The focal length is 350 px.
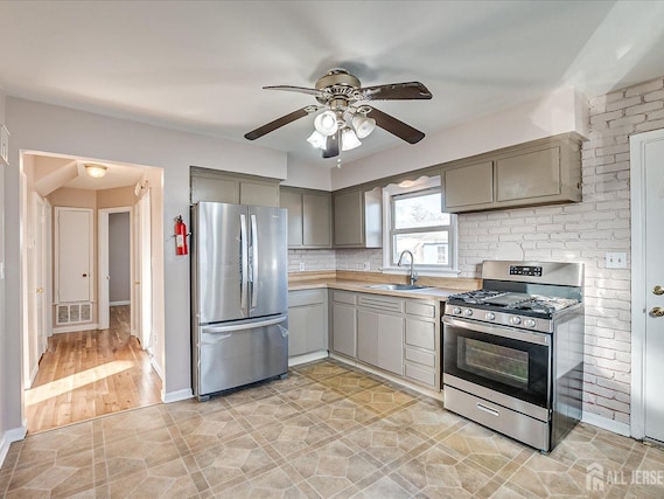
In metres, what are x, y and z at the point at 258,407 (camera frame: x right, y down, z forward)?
(-0.63, 1.35, 3.03)

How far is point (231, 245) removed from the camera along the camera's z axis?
3293mm

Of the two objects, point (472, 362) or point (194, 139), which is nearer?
point (472, 362)

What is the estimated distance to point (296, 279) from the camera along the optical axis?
4.68 m

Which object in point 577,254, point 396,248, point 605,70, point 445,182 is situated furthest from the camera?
point 396,248

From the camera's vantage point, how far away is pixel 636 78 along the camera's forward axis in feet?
7.74

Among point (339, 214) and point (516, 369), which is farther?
point (339, 214)

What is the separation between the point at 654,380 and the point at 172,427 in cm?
346

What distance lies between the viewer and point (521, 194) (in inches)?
109

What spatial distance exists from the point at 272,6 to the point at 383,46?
0.65 m

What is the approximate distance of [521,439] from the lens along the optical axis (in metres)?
2.39

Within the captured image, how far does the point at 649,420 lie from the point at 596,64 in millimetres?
2382

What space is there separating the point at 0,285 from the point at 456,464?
323 cm

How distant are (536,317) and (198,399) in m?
2.84

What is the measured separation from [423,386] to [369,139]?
2480 millimetres

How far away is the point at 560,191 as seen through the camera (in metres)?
2.54

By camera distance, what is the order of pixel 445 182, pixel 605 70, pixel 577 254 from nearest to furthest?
1. pixel 605 70
2. pixel 577 254
3. pixel 445 182

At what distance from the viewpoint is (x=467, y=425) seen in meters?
2.66

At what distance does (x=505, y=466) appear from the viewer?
7.09 feet

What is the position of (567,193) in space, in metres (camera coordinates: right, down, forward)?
(1.71, -0.41, 2.53)

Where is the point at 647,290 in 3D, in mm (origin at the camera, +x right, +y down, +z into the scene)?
(2161, 280, 2388)

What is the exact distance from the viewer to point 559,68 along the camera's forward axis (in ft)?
7.33

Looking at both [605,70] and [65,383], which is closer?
[605,70]
